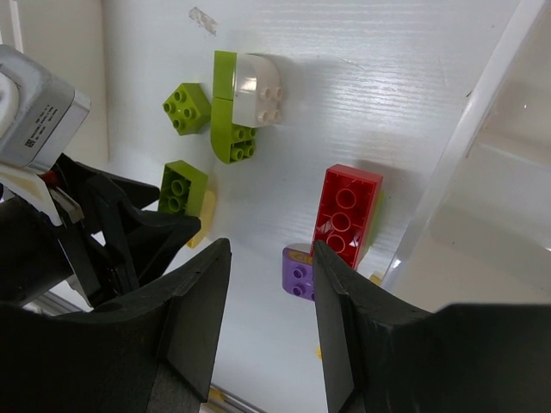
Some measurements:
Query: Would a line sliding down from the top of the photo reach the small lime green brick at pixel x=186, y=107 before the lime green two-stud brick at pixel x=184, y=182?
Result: Yes.
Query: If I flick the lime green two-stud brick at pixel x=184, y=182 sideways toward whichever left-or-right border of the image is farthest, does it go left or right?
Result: Right.
